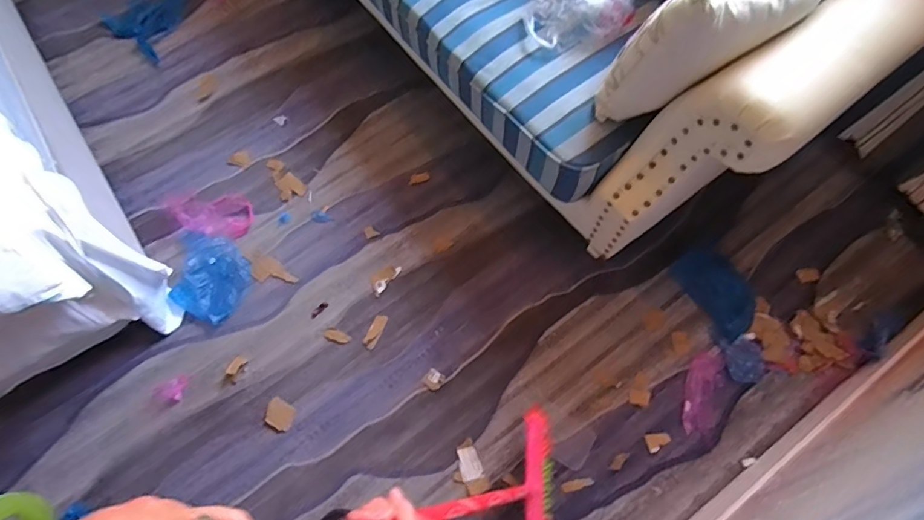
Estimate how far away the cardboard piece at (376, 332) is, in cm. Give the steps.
Opposite edges: (384, 315), (366, 348)
Real size ~ 10.3 cm
Size in the image = sqrt((384 - 366)**2 + (348 - 315)**2) = 38 px
Focal length ~ 480 px
Distance from the camera = focal length * real size / size in the image = 480 * 10.3 / 38 = 130.1 cm
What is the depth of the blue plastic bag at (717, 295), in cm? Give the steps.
Opposite edges: (686, 251), (747, 330)
Real size ~ 27.1 cm
Size in the image = sqrt((747 - 686)**2 + (330 - 251)**2) = 100 px
Distance from the camera = focal length * real size / size in the image = 480 * 27.1 / 100 = 130.1 cm
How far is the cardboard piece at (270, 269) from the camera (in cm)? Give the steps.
Opposite edges: (252, 275), (297, 277)
Real size ~ 13.1 cm
Size in the image = sqrt((297 - 252)**2 + (277 - 275)**2) = 45 px
Distance from the camera = focal length * real size / size in the image = 480 * 13.1 / 45 = 139.7 cm
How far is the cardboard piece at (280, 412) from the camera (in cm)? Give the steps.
Opposite edges: (266, 406), (292, 423)
Real size ~ 8.0 cm
Size in the image = sqrt((292 - 266)**2 + (423 - 406)**2) = 31 px
Distance from the camera = focal length * real size / size in the image = 480 * 8.0 / 31 = 123.9 cm
